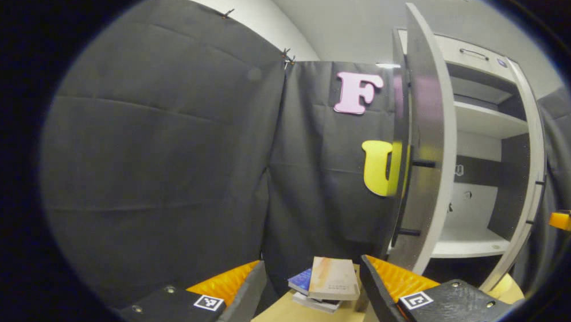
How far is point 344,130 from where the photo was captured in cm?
93.2

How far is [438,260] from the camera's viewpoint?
0.440 meters

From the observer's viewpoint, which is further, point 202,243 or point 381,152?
point 381,152

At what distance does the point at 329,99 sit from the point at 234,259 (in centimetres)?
110.0

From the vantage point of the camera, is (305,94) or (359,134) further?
(305,94)

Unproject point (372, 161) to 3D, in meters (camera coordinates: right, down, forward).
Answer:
(0.438, 0.001, 0.857)

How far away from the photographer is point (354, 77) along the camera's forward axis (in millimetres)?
943

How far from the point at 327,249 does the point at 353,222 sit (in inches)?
8.75

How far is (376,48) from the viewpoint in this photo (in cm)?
169.0

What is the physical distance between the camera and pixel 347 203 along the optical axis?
2.859 ft

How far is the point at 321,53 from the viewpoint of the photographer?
2.166m

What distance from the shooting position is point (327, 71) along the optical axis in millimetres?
1017

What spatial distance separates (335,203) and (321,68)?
0.937m

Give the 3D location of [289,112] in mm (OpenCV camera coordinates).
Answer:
(19, -316, 1031)

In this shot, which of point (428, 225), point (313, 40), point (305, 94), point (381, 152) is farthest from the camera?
point (313, 40)

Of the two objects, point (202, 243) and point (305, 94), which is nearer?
point (202, 243)

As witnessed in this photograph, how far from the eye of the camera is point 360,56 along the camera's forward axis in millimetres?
1978

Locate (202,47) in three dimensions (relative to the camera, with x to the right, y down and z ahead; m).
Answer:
(-0.384, -0.570, 0.605)

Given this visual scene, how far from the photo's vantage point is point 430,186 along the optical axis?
0.174 m

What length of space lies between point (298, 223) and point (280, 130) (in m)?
0.592

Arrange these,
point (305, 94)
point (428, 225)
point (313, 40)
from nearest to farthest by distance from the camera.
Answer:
point (428, 225) < point (305, 94) < point (313, 40)

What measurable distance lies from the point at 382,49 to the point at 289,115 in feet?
6.118

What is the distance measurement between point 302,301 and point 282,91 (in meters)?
1.236
